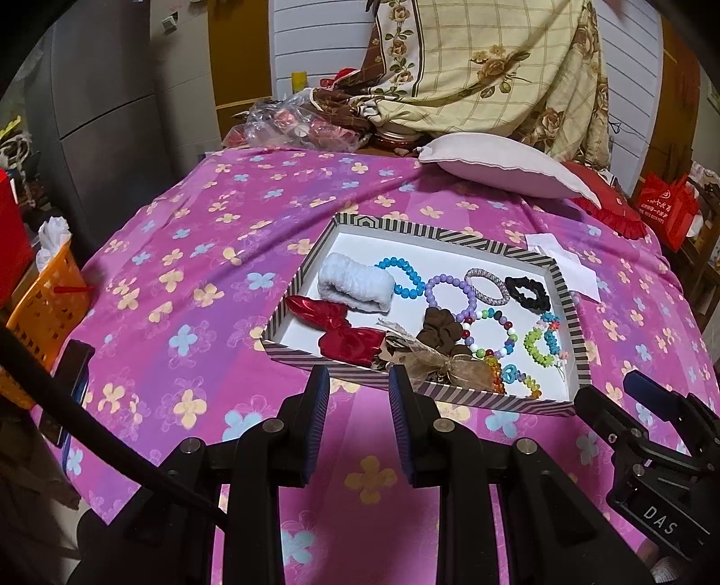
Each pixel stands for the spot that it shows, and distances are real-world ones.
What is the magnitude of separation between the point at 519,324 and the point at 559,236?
0.965 feet

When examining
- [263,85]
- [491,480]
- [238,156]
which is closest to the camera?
[491,480]

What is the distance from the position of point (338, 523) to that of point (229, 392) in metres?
0.158

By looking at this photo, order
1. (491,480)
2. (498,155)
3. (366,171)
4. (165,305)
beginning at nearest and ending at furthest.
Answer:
1. (491,480)
2. (165,305)
3. (498,155)
4. (366,171)

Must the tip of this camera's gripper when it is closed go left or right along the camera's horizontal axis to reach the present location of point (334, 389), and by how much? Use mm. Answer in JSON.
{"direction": "left", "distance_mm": 24}

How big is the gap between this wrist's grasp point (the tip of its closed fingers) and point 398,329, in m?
0.100

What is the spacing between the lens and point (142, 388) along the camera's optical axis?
0.748 ft

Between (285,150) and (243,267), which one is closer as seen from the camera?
(243,267)

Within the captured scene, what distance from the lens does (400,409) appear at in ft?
0.309

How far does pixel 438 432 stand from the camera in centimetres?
7.4

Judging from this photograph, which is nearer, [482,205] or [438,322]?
[438,322]

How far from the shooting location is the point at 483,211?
0.483 m

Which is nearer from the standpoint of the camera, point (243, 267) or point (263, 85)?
point (243, 267)

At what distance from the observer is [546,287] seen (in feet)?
1.116

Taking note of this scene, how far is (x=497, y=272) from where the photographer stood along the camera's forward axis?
1.167 feet

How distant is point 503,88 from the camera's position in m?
0.618

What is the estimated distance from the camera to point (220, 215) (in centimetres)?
45.9

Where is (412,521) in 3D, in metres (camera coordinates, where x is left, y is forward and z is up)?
(-0.042, 0.166, -0.174)

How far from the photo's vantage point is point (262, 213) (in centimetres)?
46.1

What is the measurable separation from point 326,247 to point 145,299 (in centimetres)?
27.3

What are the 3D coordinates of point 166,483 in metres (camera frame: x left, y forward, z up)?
(0.039, 0.037, -0.037)

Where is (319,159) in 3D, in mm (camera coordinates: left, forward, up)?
(105, 643, 369)

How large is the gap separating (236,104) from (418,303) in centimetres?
133.8

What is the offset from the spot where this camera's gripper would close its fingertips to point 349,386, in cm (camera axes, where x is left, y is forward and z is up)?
(1.0, 12.0, -4.4)

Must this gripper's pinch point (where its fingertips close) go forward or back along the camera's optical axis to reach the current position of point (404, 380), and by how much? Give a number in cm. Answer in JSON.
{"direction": "back", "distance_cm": 2.3}

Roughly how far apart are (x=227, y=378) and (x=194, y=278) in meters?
0.163

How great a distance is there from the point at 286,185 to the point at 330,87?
2.234 feet
